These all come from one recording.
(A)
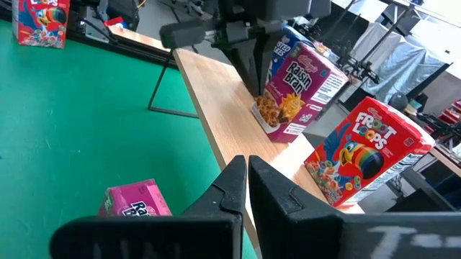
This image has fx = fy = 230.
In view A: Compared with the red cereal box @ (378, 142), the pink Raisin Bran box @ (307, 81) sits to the left in the photo.
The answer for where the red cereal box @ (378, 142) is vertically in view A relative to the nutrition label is down.
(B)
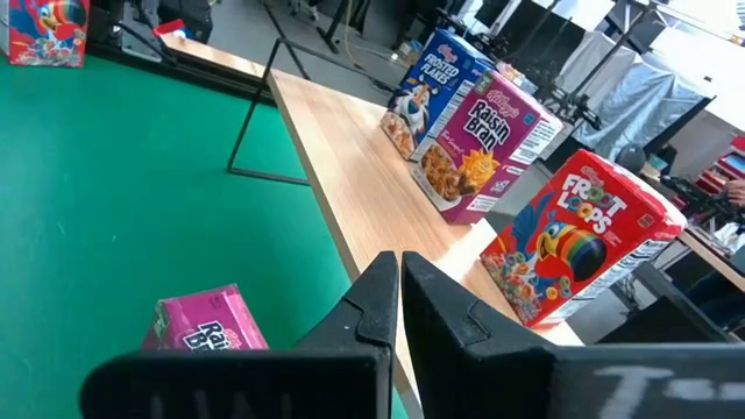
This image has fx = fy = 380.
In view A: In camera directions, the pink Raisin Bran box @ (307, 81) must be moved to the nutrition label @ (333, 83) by 3.1 centimetres right, 0.3 centimetres down and 0.5 centimetres back.
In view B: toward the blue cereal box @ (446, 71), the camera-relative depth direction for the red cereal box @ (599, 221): farther
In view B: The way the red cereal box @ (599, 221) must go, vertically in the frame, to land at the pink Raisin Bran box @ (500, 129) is up.
